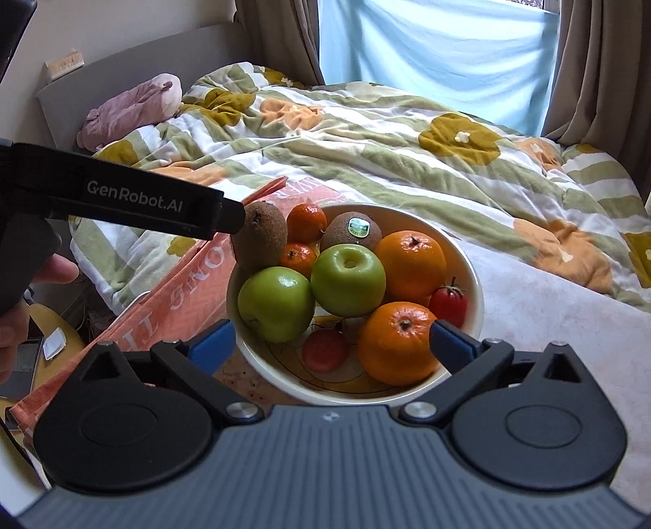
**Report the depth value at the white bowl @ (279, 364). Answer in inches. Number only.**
7.8

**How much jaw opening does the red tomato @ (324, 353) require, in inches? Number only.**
1.3

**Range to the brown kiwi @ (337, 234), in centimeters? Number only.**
25.5

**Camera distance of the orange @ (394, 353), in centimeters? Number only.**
17.5

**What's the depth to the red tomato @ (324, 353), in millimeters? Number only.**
199

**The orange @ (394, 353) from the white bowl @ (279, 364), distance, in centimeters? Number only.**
8.0

